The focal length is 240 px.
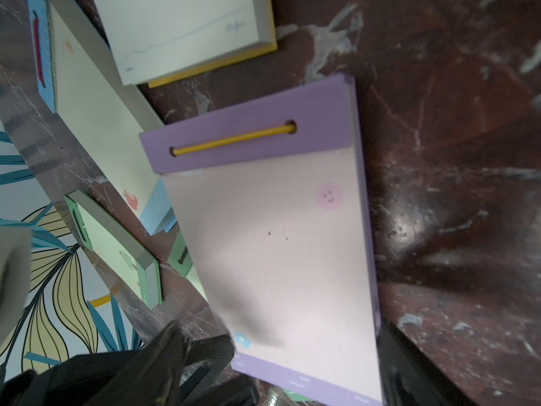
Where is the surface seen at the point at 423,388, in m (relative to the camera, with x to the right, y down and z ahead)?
(0.043, 0.048, 0.066)

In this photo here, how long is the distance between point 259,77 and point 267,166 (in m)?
0.040

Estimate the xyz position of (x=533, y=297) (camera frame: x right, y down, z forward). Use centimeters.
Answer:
(8.9, 3.0, 7.8)

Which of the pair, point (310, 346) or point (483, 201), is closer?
point (483, 201)

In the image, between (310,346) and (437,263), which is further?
(310,346)

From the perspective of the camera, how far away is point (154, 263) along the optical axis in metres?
0.264

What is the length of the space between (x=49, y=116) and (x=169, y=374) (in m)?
0.305

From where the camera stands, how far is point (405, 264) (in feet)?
0.327

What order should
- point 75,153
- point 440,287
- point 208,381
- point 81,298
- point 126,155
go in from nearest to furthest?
point 440,287
point 208,381
point 126,155
point 75,153
point 81,298

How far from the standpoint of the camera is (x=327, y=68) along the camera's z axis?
0.084 metres

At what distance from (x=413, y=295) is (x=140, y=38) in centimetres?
16.4

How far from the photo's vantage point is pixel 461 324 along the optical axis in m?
0.097

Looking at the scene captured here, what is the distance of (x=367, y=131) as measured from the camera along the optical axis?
0.085m

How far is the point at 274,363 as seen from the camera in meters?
0.132

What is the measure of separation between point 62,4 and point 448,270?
236 millimetres

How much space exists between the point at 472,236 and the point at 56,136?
0.381 metres

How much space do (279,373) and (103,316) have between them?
0.562 metres

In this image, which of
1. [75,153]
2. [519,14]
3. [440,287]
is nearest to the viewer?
[519,14]

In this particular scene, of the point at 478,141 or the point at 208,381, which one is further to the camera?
the point at 208,381

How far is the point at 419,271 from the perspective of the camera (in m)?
0.097

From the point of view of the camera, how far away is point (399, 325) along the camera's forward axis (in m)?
0.116

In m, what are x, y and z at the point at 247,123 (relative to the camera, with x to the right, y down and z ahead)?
(-0.008, -0.026, 0.083)

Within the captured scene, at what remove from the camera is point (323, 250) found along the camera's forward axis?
0.090 meters
